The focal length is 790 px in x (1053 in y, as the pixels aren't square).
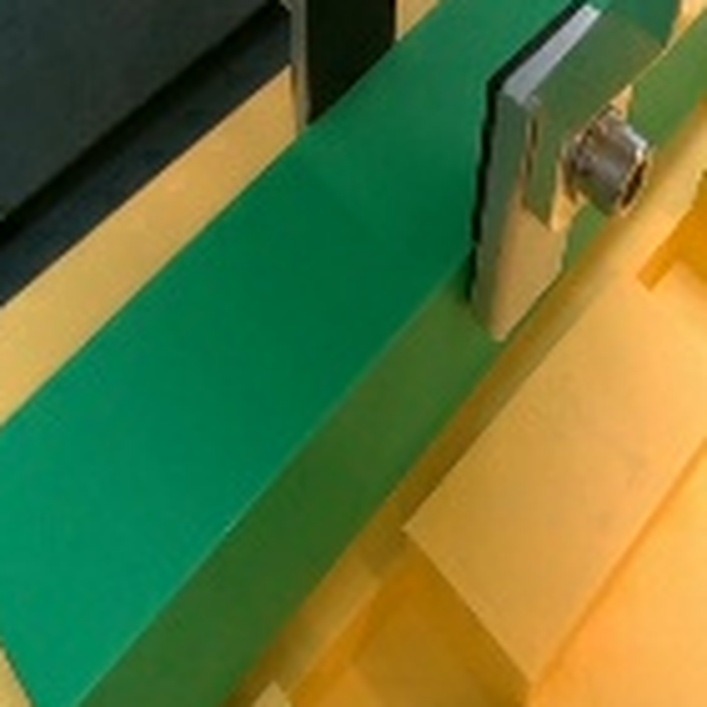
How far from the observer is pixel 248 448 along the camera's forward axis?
0.116m

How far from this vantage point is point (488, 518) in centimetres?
15.5

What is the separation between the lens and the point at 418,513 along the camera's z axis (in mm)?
157

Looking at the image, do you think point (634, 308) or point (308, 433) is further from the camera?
point (634, 308)

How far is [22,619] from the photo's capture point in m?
0.106

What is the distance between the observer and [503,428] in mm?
163

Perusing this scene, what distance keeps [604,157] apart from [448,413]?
0.060 meters

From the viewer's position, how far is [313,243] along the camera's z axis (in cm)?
13.2

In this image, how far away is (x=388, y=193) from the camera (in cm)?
13.6

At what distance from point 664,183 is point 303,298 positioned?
0.395 feet

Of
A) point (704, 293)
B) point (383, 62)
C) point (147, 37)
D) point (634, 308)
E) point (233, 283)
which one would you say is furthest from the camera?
point (147, 37)

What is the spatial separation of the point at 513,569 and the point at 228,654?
5.6 centimetres

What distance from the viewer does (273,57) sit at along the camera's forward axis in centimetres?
30.4

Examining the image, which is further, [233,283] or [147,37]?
[147,37]

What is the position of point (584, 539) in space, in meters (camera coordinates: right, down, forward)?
(0.045, 0.027, 0.151)

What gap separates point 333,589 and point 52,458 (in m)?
0.066

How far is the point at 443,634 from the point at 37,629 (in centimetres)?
9.0

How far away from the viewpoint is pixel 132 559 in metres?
0.109

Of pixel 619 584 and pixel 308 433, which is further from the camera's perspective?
pixel 619 584

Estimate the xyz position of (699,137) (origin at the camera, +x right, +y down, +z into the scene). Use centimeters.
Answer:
(9.3, -4.4, 20.9)

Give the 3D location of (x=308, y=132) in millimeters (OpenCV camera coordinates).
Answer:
(-8, -30, 142)

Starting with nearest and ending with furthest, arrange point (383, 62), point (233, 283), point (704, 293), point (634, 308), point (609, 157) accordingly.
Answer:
point (609, 157) → point (233, 283) → point (383, 62) → point (634, 308) → point (704, 293)
